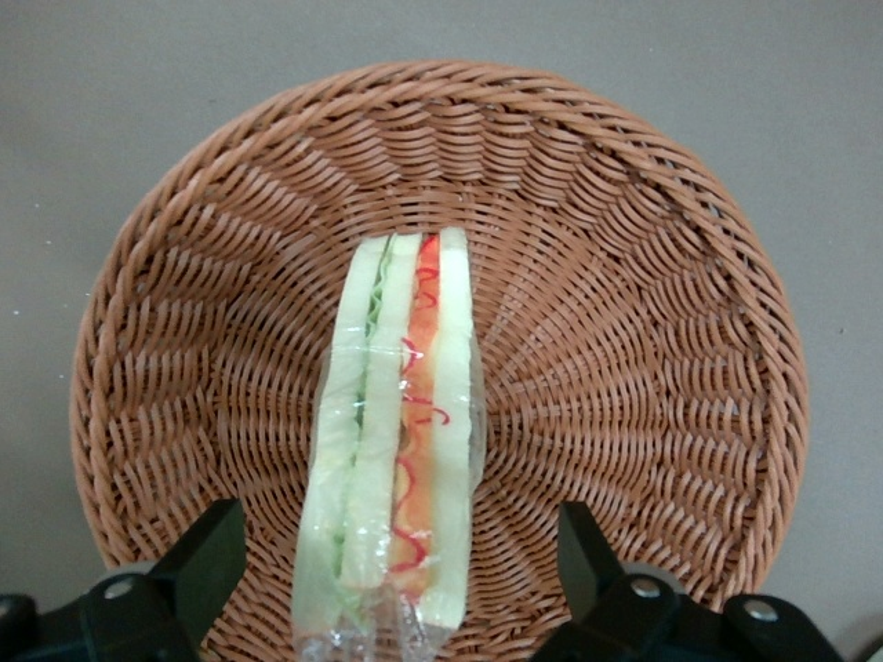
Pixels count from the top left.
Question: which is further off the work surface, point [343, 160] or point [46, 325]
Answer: Point [343, 160]

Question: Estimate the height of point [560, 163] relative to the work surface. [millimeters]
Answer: 37 millimetres

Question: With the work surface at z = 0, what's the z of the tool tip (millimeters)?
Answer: 104 millimetres

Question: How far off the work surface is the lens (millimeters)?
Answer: 258 millimetres

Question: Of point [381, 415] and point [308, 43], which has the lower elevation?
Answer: Point [308, 43]

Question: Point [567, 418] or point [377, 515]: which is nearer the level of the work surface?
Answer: Point [567, 418]

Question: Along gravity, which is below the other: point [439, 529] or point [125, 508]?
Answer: Point [125, 508]

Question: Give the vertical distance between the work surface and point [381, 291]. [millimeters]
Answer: 53 millimetres

